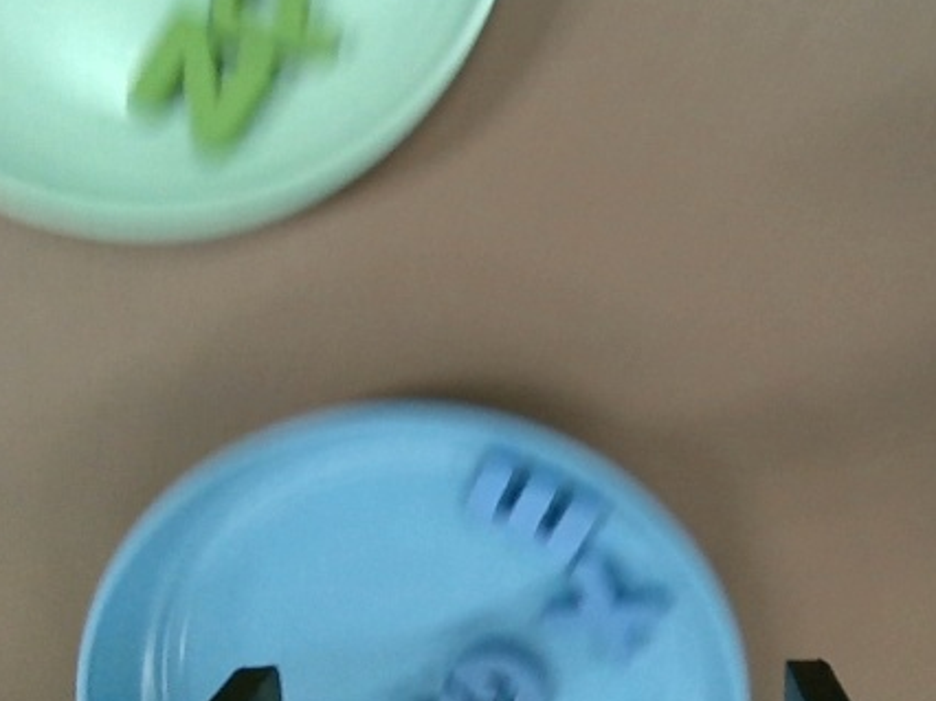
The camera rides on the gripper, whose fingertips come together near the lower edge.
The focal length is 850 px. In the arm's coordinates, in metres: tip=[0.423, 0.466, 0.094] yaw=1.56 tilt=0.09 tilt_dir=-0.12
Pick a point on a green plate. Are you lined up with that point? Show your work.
Green plate: pixel (20, 42)
Spot straight below the gripper: (556, 507)
Offset right in the image: about -0.142 m
Offset up in the image: about 0.132 m
Image right, in the arm's axes = (cos(yaw), sin(yaw)) = (cos(1.56), sin(1.56)) = (0.011, 1.000)
Image up, in the arm's axes = (-sin(yaw), cos(yaw)) = (-1.000, 0.011)
Move = offset right * image right + offset up * image up = -0.142 * (0.011, 1.000) + 0.132 * (-1.000, 0.011) = (-0.134, -0.141) m
Target = tip + move = (0.423, 0.466) + (-0.134, -0.141) = (0.289, 0.325) m
Distance to move = sqrt((-0.134)^2 + (-0.141)^2) = 0.195 m
Lined up (within 0.02 m)? 0.195 >= 0.02, so no
